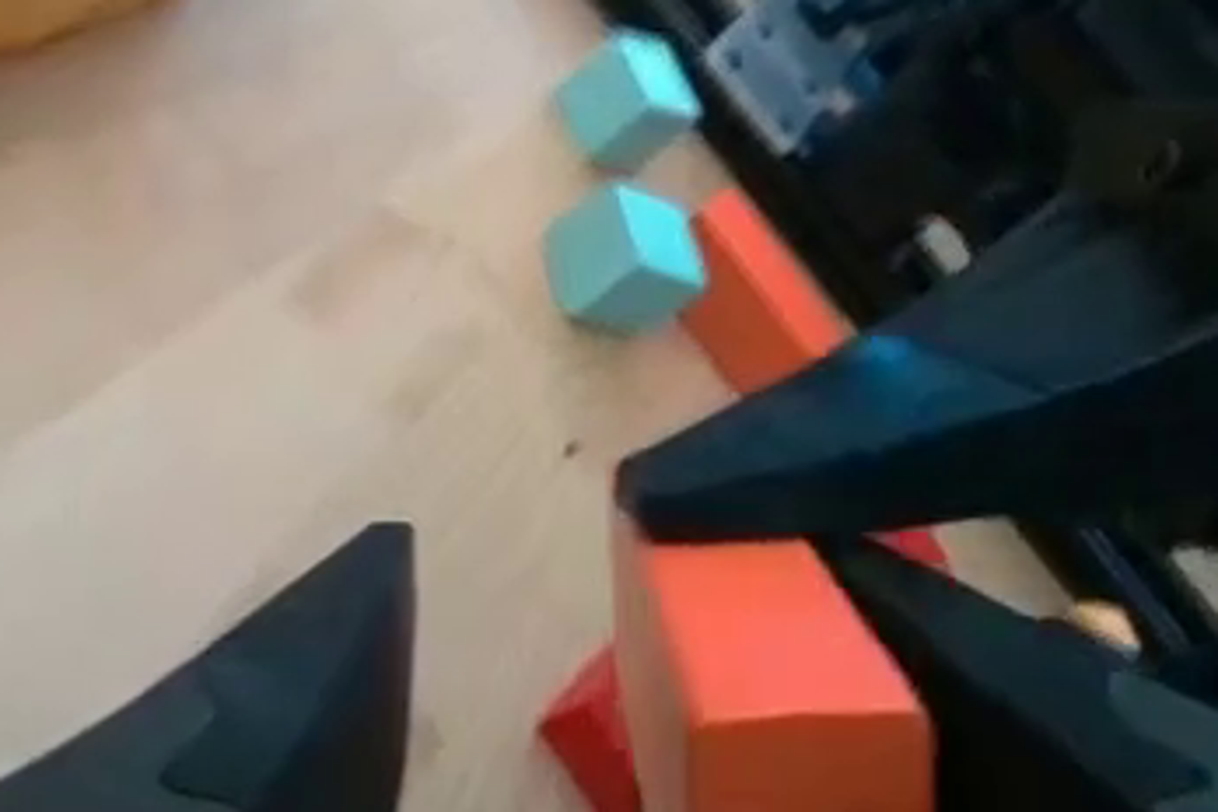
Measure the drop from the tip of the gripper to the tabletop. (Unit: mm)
The drop is 107 mm.
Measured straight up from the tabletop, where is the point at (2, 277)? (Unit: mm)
Its height is 0 mm.
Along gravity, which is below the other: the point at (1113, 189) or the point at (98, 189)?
The point at (98, 189) is lower.
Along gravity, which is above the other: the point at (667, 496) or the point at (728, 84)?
It's the point at (667, 496).
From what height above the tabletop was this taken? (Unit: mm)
The camera is at 177 mm.
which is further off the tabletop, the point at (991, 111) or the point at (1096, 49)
It's the point at (1096, 49).
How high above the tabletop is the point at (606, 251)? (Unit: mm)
It's 20 mm up.
